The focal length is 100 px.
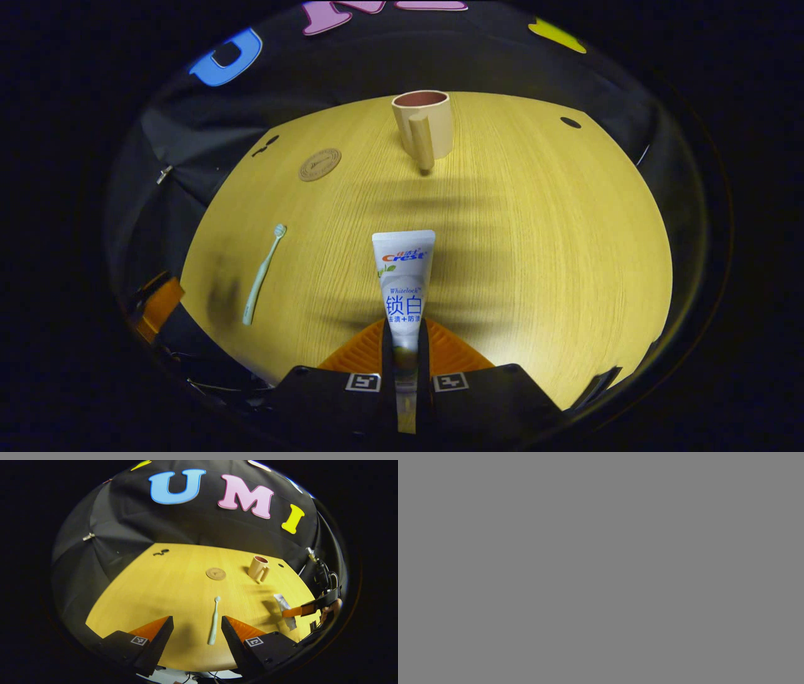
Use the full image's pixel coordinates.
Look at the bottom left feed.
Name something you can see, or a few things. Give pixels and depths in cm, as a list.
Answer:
- cup (257,567): 38.2 cm
- pale green toothbrush (215,620): 24.3 cm
- round cork coaster (215,573): 42.6 cm

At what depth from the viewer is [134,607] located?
0.816ft

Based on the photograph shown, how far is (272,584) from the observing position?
38.3cm

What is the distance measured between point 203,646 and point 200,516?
25.65 inches

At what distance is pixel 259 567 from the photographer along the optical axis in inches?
14.86

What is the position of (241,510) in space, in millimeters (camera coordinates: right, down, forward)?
(250, -428, 429)

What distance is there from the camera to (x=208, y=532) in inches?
22.78

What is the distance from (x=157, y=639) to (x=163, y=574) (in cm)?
34.4

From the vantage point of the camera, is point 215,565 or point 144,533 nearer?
point 215,565

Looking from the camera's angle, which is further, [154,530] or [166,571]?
[154,530]

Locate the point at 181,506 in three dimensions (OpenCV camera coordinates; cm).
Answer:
(-10.1, -42.9, 42.6)

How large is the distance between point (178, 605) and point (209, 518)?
533 millimetres

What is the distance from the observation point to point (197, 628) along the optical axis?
0.731 ft

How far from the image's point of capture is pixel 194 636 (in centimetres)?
20.3

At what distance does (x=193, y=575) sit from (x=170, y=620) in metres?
0.285

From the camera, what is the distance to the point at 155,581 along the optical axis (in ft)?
1.155

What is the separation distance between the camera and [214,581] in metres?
0.384

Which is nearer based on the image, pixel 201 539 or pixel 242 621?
pixel 242 621
